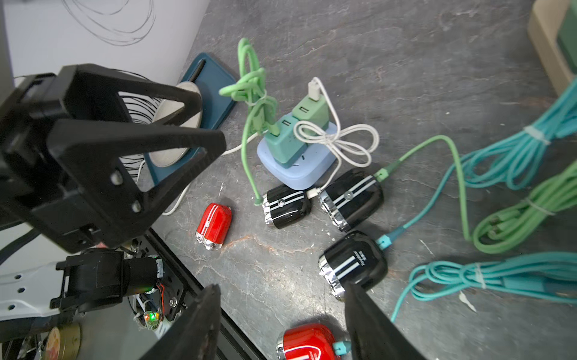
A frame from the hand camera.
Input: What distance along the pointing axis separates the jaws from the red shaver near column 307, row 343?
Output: approx. 63 mm
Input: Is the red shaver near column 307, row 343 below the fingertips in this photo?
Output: yep
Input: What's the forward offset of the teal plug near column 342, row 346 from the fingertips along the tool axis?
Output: approx. 58 mm
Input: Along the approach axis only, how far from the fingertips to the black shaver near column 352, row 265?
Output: approx. 94 mm
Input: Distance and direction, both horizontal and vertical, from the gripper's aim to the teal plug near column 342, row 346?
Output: 64 mm right; 161 mm down
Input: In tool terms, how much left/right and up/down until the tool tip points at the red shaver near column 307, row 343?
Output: 27 mm right; 166 mm down
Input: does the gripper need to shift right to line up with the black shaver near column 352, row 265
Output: yep
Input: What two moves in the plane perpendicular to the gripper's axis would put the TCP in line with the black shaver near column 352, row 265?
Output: 74 mm right; 87 mm down
